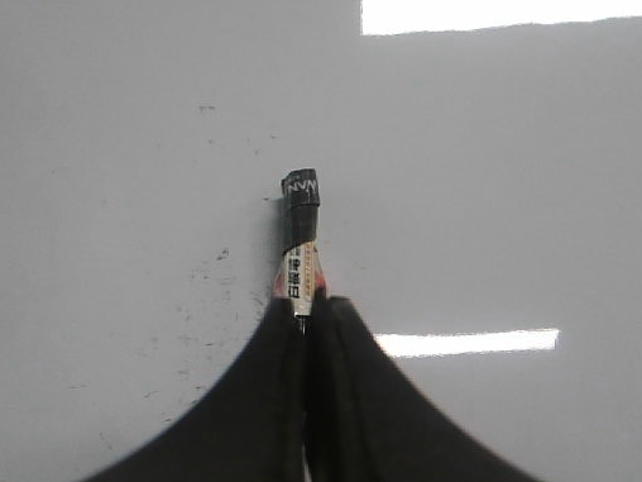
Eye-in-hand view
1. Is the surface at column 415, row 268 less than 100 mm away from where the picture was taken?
Nope
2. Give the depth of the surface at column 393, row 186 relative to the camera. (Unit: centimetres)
36.6 cm
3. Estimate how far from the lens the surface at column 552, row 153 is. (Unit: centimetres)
37.1 cm
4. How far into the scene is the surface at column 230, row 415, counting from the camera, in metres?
0.075 m
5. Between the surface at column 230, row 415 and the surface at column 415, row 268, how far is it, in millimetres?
287 mm
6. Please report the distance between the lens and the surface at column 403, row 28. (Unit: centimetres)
38.7 cm
